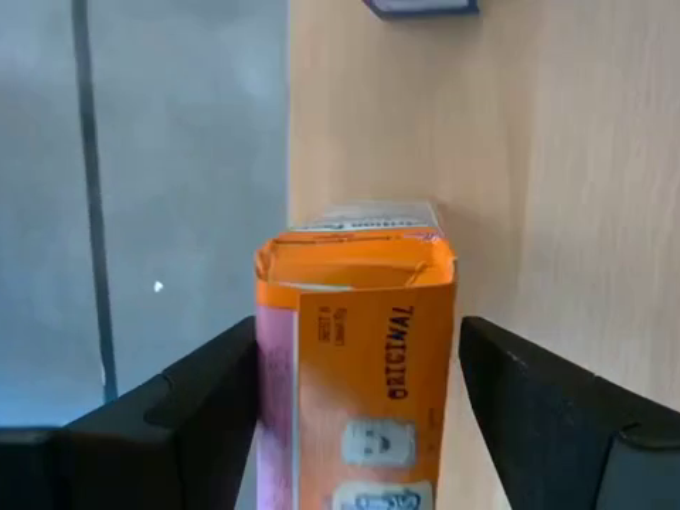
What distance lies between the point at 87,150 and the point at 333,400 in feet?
6.12

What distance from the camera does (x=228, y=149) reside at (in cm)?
142.0

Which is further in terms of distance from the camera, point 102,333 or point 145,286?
point 102,333

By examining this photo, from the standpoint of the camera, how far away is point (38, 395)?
2.01m

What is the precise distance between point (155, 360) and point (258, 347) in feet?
5.88

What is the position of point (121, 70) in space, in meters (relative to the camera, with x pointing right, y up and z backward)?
(-0.742, 0.627, -1.529)

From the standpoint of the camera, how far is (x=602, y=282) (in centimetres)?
17.7

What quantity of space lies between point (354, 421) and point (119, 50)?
5.807 feet

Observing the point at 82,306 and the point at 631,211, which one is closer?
the point at 631,211

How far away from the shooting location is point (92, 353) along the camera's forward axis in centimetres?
182.9

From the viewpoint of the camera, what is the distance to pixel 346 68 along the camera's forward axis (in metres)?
0.20

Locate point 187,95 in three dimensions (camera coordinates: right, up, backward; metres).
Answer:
(-0.485, 0.507, -1.446)

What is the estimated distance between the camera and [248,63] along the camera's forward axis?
134.4 cm

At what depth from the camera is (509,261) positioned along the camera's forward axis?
0.19m

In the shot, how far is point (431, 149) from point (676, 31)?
0.289ft

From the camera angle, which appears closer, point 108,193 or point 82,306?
point 108,193

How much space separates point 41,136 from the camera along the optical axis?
5.666 ft
